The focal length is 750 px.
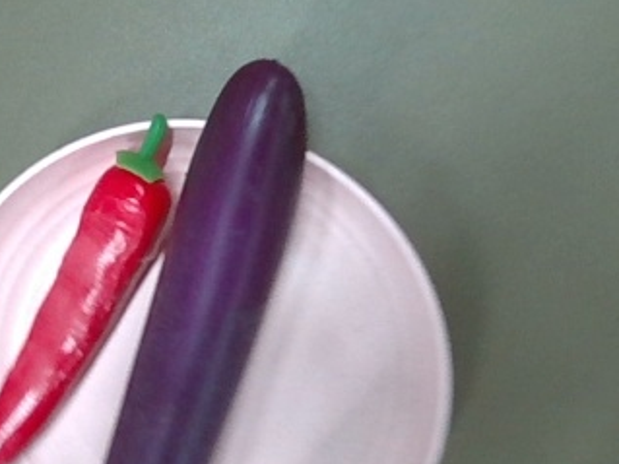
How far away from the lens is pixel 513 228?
0.997ft

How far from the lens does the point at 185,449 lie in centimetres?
25.3

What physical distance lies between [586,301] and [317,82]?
13.6cm

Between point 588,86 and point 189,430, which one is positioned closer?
point 189,430

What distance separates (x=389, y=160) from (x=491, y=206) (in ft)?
0.14

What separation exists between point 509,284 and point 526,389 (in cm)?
4.3

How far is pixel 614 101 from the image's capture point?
0.986 ft

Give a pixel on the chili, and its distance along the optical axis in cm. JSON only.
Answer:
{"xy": [74, 323], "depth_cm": 27.3}

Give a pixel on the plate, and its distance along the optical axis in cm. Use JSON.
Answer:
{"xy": [356, 375], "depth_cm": 30.0}

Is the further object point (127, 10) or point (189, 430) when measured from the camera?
point (127, 10)

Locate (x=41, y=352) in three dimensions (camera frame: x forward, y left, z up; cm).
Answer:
(27.4, 10.1, -4.5)

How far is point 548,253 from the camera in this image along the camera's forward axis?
0.30 m

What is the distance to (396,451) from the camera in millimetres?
294

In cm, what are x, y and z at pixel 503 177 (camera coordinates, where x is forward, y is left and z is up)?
(30.2, -7.4, 2.1)

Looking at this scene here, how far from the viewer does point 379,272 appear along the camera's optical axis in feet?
0.95

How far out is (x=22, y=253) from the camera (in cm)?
28.7

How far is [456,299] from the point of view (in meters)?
0.31

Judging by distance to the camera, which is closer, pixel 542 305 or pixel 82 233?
pixel 82 233

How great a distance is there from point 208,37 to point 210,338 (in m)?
0.12
